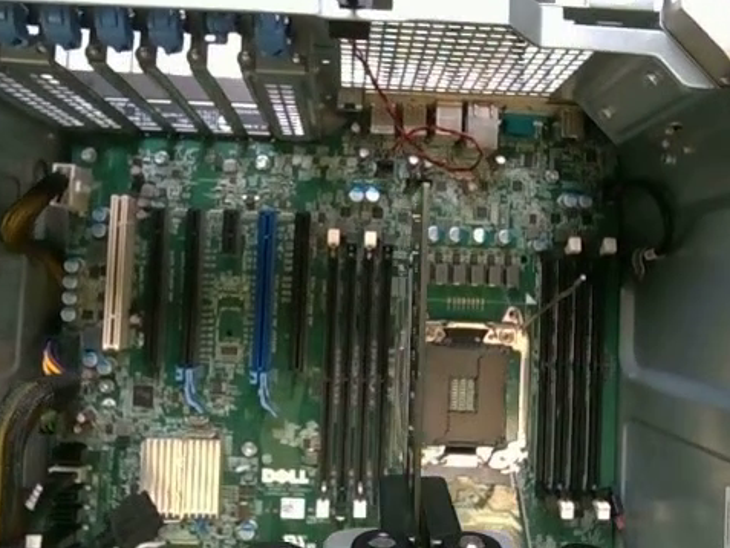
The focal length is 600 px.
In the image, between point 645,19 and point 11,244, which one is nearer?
point 645,19

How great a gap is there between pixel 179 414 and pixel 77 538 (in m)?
0.088

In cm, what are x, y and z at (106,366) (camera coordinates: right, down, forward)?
(-14.5, 5.2, 33.6)

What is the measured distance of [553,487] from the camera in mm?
347

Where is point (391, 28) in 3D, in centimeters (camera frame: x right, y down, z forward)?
(0.9, -8.8, 21.4)

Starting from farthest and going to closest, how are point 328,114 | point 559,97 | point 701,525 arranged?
1. point 328,114
2. point 559,97
3. point 701,525

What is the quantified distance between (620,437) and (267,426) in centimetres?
20.4

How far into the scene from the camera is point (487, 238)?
354mm

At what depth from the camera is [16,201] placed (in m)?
0.306

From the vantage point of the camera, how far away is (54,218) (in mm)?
338

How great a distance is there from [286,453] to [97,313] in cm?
13.6

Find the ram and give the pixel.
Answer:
[421,320]

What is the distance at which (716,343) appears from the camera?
0.260 meters

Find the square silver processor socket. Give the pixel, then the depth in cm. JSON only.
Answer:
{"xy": [466, 391], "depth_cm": 35.0}

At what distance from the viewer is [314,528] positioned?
345 millimetres

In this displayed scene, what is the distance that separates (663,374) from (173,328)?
267 mm

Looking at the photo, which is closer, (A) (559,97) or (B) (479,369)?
(A) (559,97)

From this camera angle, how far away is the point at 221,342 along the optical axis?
0.348 meters

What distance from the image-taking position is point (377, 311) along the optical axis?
0.349 m
